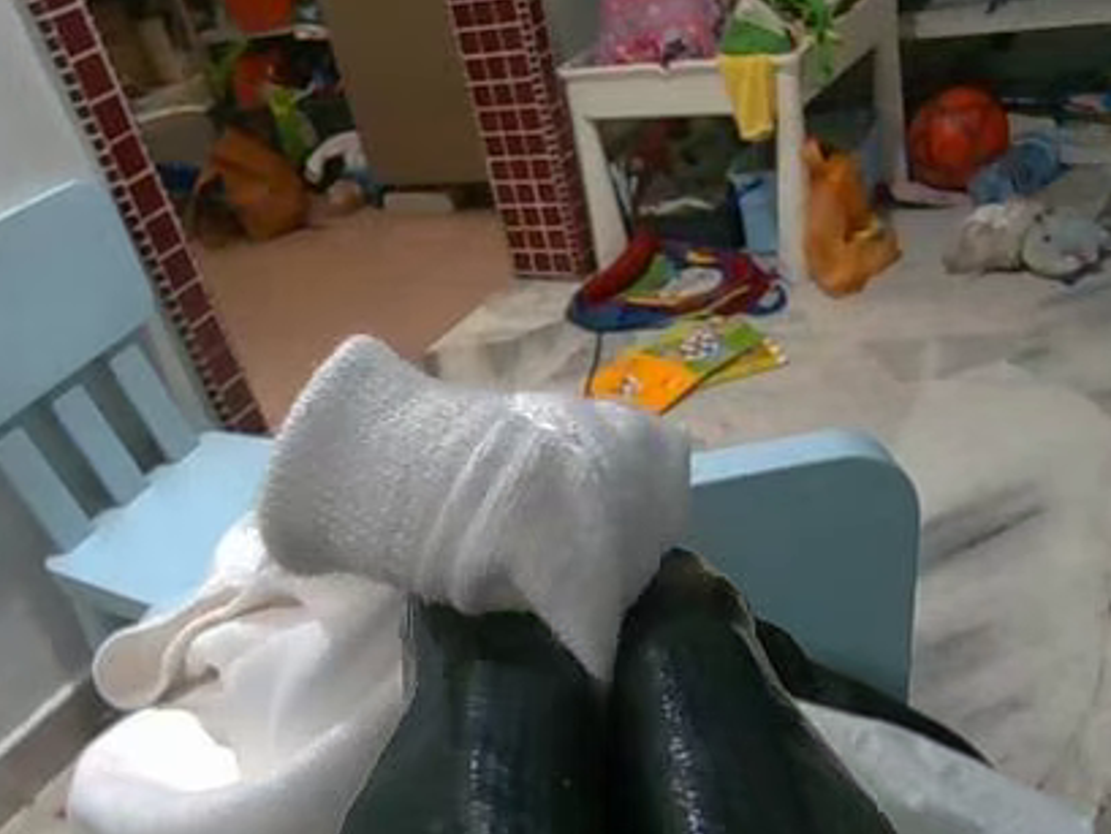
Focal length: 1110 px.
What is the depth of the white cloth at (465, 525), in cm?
8.3
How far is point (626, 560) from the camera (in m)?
0.075
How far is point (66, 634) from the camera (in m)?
1.346
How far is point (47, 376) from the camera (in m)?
1.236
